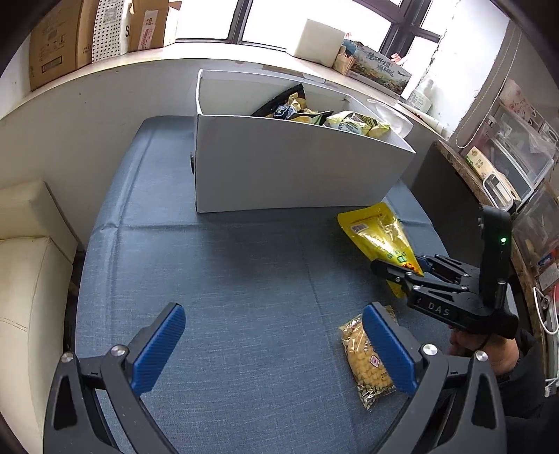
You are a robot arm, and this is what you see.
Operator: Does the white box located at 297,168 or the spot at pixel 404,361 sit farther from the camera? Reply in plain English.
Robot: That would be the white box located at 297,168.
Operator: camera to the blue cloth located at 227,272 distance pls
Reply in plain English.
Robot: Estimated at 0.203 m.
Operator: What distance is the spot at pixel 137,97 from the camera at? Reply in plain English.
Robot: Depth: 0.294 m.
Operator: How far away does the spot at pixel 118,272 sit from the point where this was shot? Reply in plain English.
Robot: Estimated at 0.169 m.
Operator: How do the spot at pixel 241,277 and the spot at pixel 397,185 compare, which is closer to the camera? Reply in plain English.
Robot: The spot at pixel 241,277 is in front.
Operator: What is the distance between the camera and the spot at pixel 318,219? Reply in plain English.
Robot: Roughly 0.278 m from the viewpoint.
